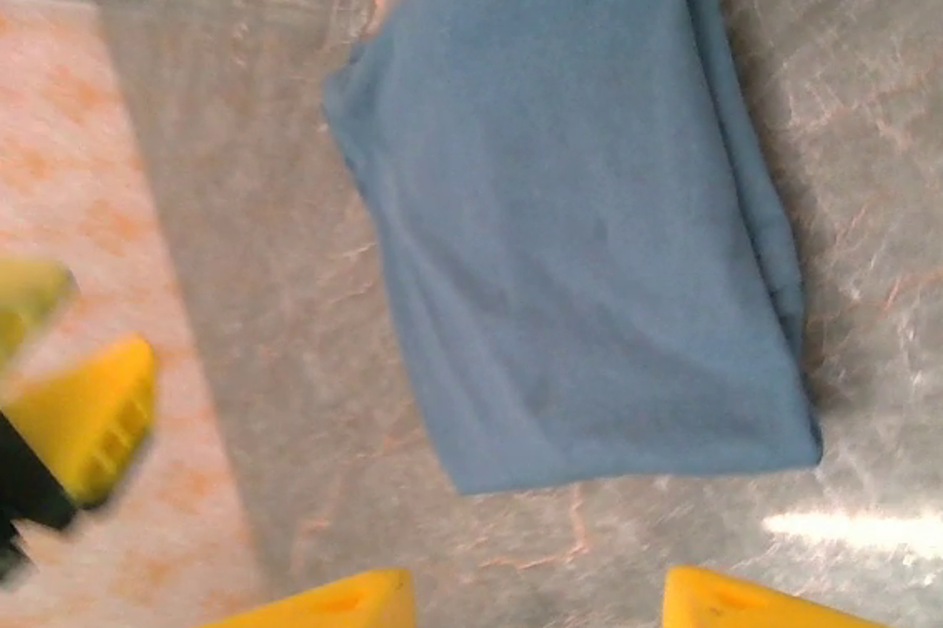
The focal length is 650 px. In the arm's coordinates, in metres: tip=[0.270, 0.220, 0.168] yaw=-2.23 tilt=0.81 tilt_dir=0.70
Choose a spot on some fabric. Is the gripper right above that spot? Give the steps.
Fabric: at (542, 130)
Going straight down, the gripper lands at: (902, 360)
Error right in the image ≈ -0.125 m
Error up in the image ≈ 0.067 m
Image right, in the arm's axes = (cos(yaw), sin(yaw)) = (cos(-2.23), sin(-2.23)) = (-0.612, -0.790)
Image up, in the arm's axes = (-sin(yaw), cos(yaw)) = (0.790, -0.612)
Move = error right · image right + error up · image up = -0.125 · (-0.612, -0.790) + 0.067 · (0.790, -0.612) = (0.129, 0.058) m
New position = tip + move = (0.270, 0.220) + (0.129, 0.058) = (0.399, 0.278) m
Length of the move = √(0.129² + 0.058²) = 0.141 m
Lined up (within 0.02 m)? 0.141 ≥ 0.02, so no
